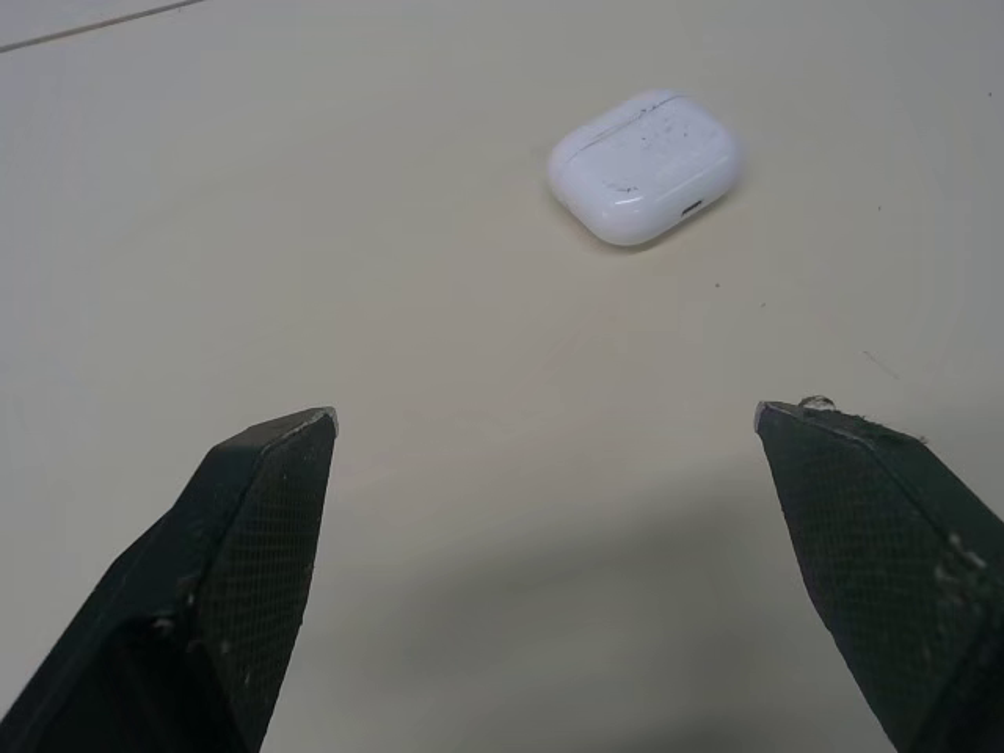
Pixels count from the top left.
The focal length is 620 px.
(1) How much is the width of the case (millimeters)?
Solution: 46
